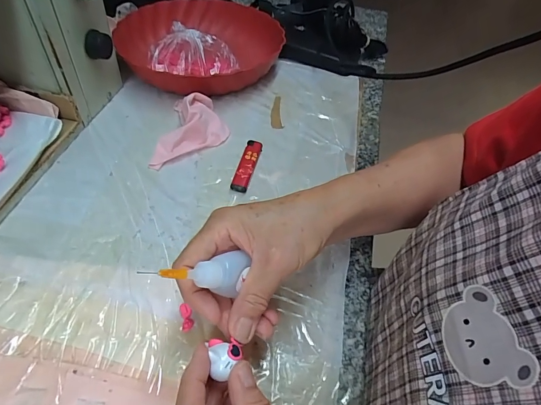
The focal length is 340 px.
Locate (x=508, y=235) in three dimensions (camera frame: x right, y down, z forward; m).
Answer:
(0.134, 0.019, 0.200)

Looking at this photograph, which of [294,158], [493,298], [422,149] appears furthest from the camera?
[294,158]

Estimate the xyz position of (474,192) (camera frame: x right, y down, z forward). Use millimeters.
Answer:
(143, -7, 249)

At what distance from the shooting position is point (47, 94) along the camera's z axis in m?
0.379

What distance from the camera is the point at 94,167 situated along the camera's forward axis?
385 mm

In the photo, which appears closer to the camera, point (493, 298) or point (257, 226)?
point (493, 298)

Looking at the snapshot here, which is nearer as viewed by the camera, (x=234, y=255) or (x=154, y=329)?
(x=234, y=255)

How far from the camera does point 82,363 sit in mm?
254

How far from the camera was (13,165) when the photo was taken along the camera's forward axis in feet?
1.128

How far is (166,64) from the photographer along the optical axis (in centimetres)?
46.9

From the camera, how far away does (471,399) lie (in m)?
0.180

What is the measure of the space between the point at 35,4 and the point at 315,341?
1.302 feet

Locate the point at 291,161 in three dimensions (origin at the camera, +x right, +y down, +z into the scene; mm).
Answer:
(25, -49, 418)

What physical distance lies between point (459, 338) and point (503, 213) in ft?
0.255

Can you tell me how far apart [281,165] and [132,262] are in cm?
19.8

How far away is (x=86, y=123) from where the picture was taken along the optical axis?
426 mm

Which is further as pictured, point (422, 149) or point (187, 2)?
point (187, 2)

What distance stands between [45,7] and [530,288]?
44.1cm

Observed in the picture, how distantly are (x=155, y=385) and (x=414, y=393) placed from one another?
175 millimetres

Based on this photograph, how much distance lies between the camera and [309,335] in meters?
0.290

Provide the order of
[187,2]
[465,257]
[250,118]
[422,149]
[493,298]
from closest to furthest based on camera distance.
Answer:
1. [493,298]
2. [465,257]
3. [422,149]
4. [250,118]
5. [187,2]

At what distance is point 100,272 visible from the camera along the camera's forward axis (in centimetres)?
30.1
